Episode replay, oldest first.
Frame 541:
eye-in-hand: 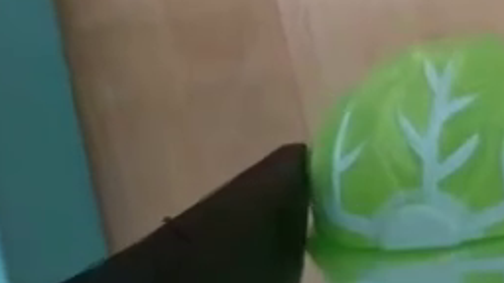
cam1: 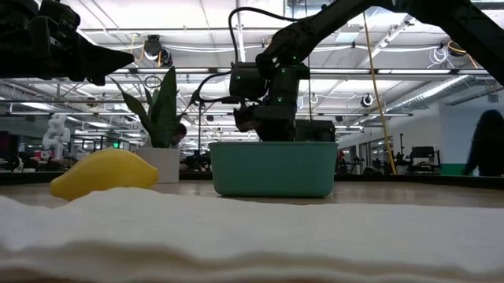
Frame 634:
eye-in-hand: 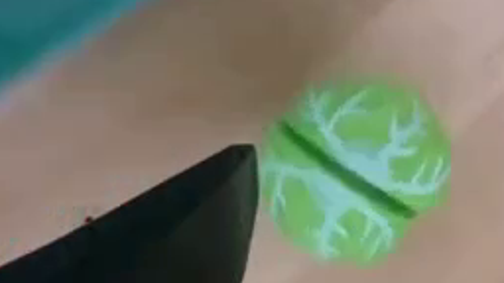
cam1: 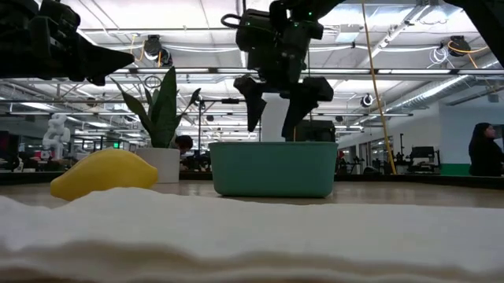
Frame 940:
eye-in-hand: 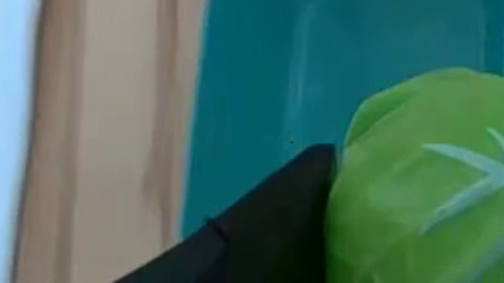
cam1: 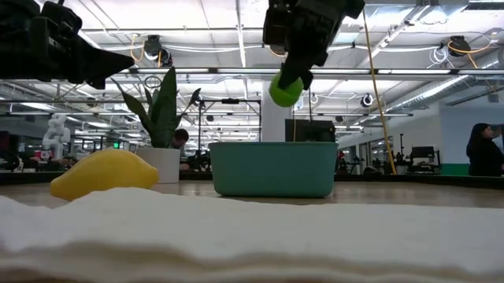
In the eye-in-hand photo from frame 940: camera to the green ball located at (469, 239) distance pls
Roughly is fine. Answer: 7cm
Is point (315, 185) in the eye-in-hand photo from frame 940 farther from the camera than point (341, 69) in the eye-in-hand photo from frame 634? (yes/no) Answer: no
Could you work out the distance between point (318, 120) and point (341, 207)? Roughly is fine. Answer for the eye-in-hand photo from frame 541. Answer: 4cm
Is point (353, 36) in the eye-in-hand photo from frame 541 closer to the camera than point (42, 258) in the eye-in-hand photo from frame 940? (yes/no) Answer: yes
